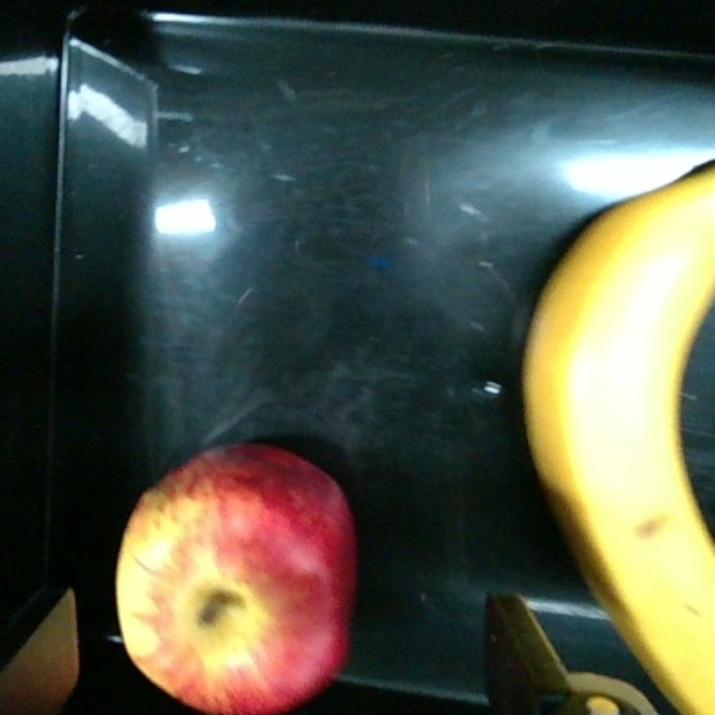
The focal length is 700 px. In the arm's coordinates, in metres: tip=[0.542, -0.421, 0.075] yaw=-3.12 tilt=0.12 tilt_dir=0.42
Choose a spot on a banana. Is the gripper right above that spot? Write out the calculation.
Banana: at (633, 469)
Where the gripper would land: (287, 609)
Error right in the picture ≈ 0.090 m
Error up in the picture ≈ 0.029 m
Picture right, in the arm's axes = (cos(yaw), sin(yaw)) = (cos(-3.12), sin(-3.12)) = (-1.000, -0.022)
Picture up, in the arm's axes = (-sin(yaw), cos(yaw)) = (0.022, -1.000)
Move = error right * picture right + error up * picture up = 0.090 * (-1.000, -0.022) + 0.029 * (0.022, -1.000) = (-0.089, -0.031) m
Goal = tip + move = (0.542, -0.421) + (-0.089, -0.031) = (0.453, -0.452) m
Length of the move = sqrt((-0.089)^2 + (-0.031)^2) = 0.094 m
Lined up (within 0.02 m)? 0.094 >= 0.02, so no
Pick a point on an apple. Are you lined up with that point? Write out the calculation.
Apple: at (239, 581)
Where the gripper would land: (287, 609)
Error right in the picture ≈ -0.012 m
Error up in the picture ≈ 0.006 m
Picture right, in the arm's axes = (cos(yaw), sin(yaw)) = (cos(-3.12), sin(-3.12)) = (-1.000, -0.022)
Picture up, in the arm's axes = (-sin(yaw), cos(yaw)) = (0.022, -1.000)
Move = error right * picture right + error up * picture up = -0.012 * (-1.000, -0.022) + 0.006 * (0.022, -1.000) = (0.012, -0.006) m
Goal = tip + move = (0.542, -0.421) + (0.012, -0.006) = (0.554, -0.427) m
Length of the move = sqrt(0.012^2 + (-0.006)^2) = 0.013 m
Lined up (within 0.02 m)? 0.013 < 0.02, so yes
